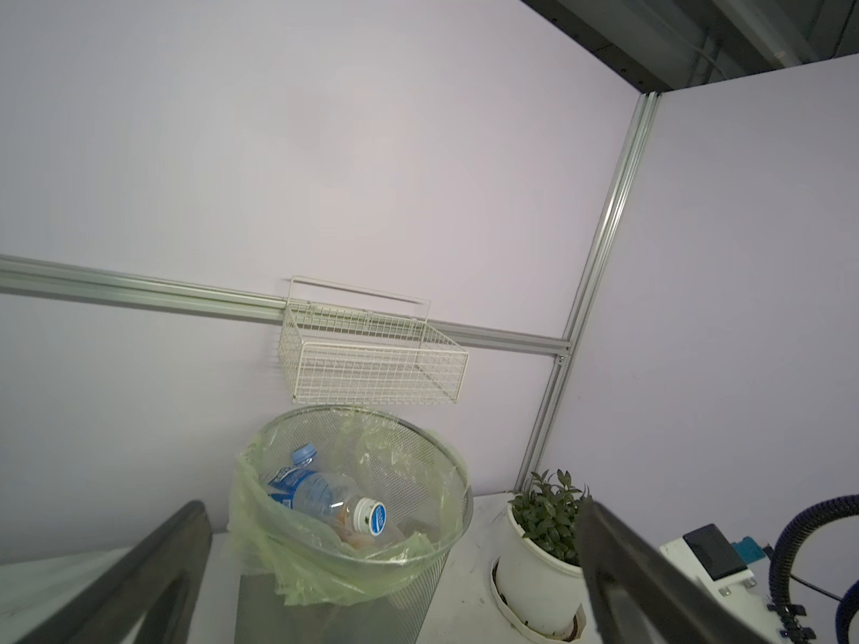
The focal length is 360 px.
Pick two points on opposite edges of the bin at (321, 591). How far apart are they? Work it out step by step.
True size ≈ 23.5 cm
Edges: (230, 524), (468, 524)
Apparent size = 468 − 230 = 238 px
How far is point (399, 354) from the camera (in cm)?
69.4
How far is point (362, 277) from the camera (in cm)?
63.5
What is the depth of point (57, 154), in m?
0.43
